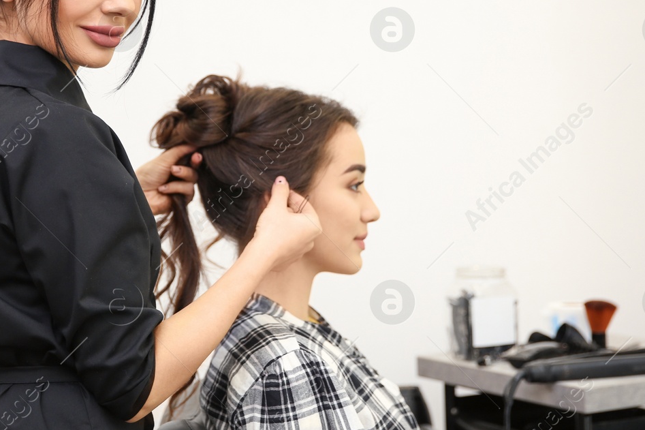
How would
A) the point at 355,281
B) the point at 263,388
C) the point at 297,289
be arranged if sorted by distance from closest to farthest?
the point at 263,388 < the point at 297,289 < the point at 355,281

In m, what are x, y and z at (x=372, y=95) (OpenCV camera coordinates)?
(0.13, -0.32, 2.33)

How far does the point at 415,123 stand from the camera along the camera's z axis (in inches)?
93.8

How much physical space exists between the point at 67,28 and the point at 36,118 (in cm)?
15

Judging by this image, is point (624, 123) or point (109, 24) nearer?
point (109, 24)

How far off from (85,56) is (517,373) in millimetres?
1123

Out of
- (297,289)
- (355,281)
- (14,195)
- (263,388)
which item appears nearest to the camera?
(14,195)

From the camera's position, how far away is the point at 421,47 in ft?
7.84

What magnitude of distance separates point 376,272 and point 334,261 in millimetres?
831

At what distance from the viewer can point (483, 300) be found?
78.5 inches

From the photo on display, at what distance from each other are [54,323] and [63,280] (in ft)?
0.21

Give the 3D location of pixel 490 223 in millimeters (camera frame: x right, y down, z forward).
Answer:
(474, 23, 2487)

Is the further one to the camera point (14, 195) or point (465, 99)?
point (465, 99)

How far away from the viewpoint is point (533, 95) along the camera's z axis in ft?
8.33

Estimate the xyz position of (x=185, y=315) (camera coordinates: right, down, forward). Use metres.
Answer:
(-0.16, 0.12, 0.99)

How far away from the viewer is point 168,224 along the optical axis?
5.09 ft

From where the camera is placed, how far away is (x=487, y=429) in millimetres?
1928

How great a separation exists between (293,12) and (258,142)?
894 millimetres

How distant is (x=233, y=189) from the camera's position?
147 cm

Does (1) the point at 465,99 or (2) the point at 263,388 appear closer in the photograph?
(2) the point at 263,388

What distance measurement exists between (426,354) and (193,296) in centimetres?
83

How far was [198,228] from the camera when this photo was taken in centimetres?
197

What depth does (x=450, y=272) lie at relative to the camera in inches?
95.8
